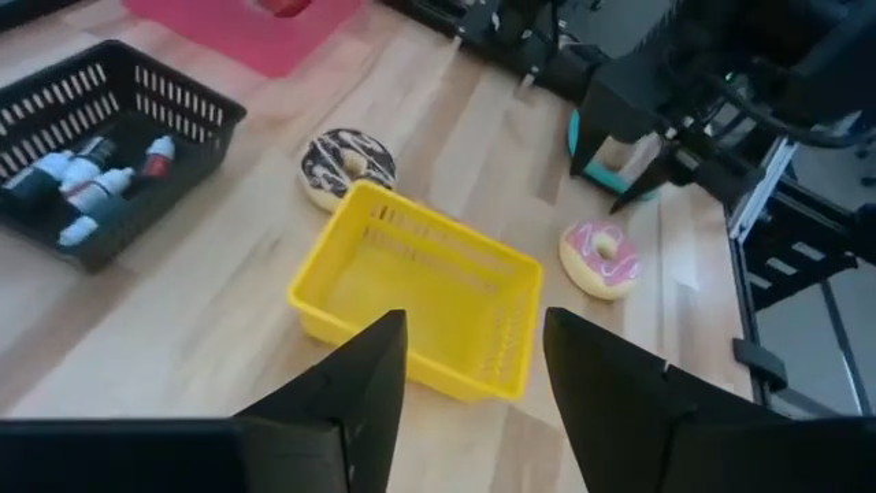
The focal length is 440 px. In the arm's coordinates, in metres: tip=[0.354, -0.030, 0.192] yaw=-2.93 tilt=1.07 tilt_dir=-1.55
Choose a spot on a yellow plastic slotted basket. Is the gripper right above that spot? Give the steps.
Yellow plastic slotted basket: at (397, 258)
Where the gripper would land: (346, 491)
Gap right in the image ≈ 0.017 m
Gap up in the image ≈ 0.168 m
Image right, in the arm's axes = (cos(yaw), sin(yaw)) = (cos(-2.93), sin(-2.93)) = (-0.978, -0.210)
Image up, in the arm's axes = (-sin(yaw), cos(yaw)) = (0.210, -0.978)
Move = gap right × image right + gap up × image up = 0.017 × (-0.978, -0.210) + 0.168 × (0.210, -0.978) = (0.019, -0.168) m
Goal = tip + move = (0.354, -0.030) + (0.019, -0.168) = (0.373, -0.198) m
Length of the move = √(0.019² + (-0.168)²) = 0.169 m
Lined up (within 0.02 m)? 0.169 ≥ 0.02, so no
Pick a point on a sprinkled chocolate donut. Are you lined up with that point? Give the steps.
Sprinkled chocolate donut: at (345, 158)
Where the gripper would land: (346, 491)
Gap right in the image ≈ -0.041 m
Gap up in the image ≈ 0.244 m
Image right, in the arm's axes = (cos(yaw), sin(yaw)) = (cos(-2.93), sin(-2.93)) = (-0.978, -0.210)
Image up, in the arm's axes = (-sin(yaw), cos(yaw)) = (0.210, -0.978)
Move = gap right × image right + gap up × image up = -0.041 × (-0.978, -0.210) + 0.244 × (0.210, -0.978) = (0.091, -0.230) m
Goal = tip + move = (0.354, -0.030) + (0.091, -0.230) = (0.445, -0.260) m
Length of the move = √(0.091² + (-0.230)²) = 0.247 m
Lined up (within 0.02 m)? 0.247 ≥ 0.02, so no
